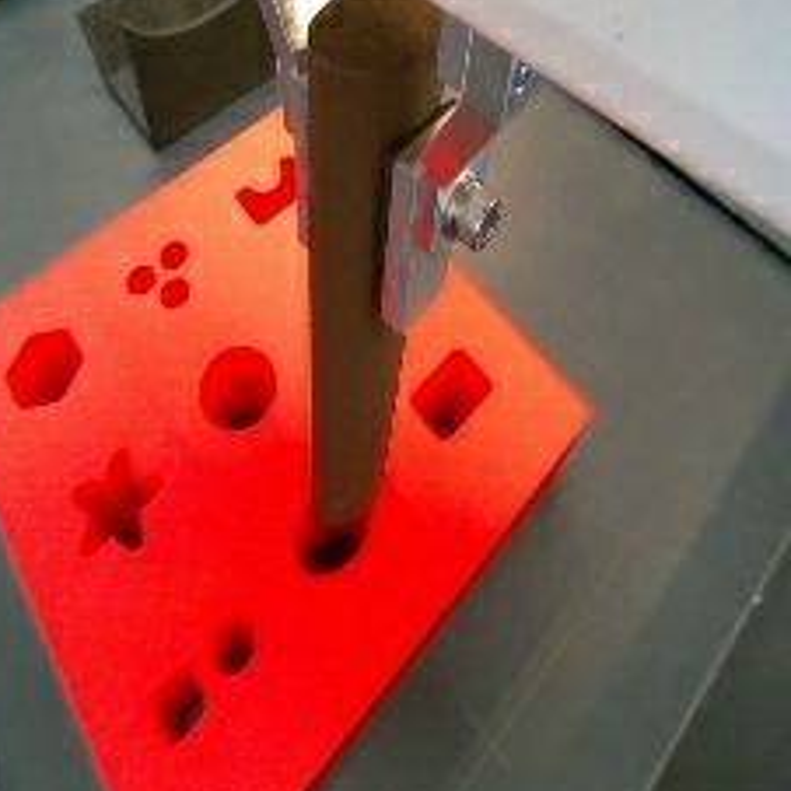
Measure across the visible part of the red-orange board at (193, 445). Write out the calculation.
Physical size ≈ 23.2 cm
Opposite edges: (31, 283), (407, 659)
Size in the image = √((407 − 31)² + (659 − 283)²) = 532 px
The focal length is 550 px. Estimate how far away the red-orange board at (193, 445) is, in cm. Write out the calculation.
Depth = focal length × physical size ÷ size in the image = 550 × 23.2 ÷ 532 = 24.0 cm
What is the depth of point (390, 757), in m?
0.239
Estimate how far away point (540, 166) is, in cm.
39.7
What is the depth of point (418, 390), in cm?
26.1
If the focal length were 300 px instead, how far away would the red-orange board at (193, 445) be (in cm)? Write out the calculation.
Depth = focal length × physical size ÷ size in the image = 300 × 23.2 ÷ 532 = 13.1 cm
